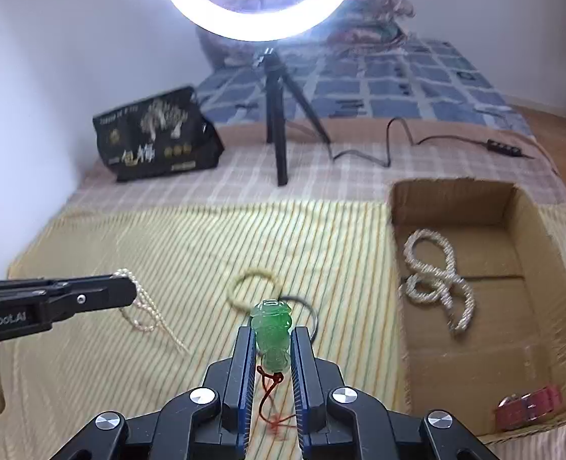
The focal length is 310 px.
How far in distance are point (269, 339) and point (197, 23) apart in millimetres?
432

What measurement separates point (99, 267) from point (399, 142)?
521mm

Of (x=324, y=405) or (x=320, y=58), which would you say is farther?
(x=320, y=58)

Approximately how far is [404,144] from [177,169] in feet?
1.308

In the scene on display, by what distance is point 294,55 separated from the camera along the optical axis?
104.7 centimetres

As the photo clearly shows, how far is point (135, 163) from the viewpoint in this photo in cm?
53.2

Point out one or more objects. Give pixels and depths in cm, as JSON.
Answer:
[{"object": "green pendant", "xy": [273, 332], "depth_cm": 11.7}, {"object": "cardboard box", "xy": [496, 303], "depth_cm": 25.7}]

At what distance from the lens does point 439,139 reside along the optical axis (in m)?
0.486

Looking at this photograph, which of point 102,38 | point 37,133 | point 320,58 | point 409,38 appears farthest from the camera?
point 409,38

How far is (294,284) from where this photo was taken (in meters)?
0.327

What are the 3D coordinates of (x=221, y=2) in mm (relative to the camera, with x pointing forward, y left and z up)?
(337, 80, 315)

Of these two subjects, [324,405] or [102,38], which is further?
[102,38]

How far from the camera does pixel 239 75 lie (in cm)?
102.4

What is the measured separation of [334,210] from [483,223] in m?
0.193

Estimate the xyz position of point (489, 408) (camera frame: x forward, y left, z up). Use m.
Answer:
(0.188, -0.178, -0.146)

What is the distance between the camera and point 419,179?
1.032 ft

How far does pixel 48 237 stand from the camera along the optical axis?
1.587 feet

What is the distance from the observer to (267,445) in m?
0.214
